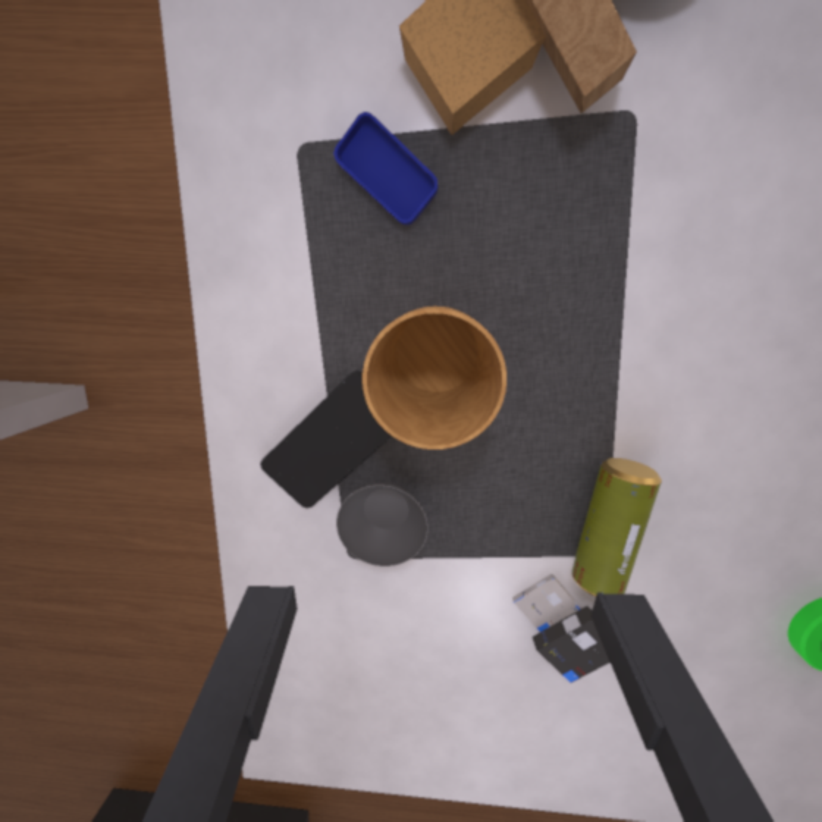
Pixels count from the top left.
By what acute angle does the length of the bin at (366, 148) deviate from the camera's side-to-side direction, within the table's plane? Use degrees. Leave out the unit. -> 42
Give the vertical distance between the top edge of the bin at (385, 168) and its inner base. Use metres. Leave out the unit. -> 0.015
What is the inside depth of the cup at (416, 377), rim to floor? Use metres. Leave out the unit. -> 0.129
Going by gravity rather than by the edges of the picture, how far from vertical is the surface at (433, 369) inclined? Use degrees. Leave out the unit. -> 90
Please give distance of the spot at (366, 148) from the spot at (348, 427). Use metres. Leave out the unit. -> 0.254
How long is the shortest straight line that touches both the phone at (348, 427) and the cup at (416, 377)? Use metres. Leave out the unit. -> 0.025
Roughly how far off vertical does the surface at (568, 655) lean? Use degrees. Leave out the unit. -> 82
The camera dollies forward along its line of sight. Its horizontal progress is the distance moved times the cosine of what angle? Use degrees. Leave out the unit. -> 73
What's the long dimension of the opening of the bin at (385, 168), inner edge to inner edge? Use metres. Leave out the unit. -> 0.081
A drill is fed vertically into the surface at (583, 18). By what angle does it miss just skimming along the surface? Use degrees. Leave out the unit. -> 73
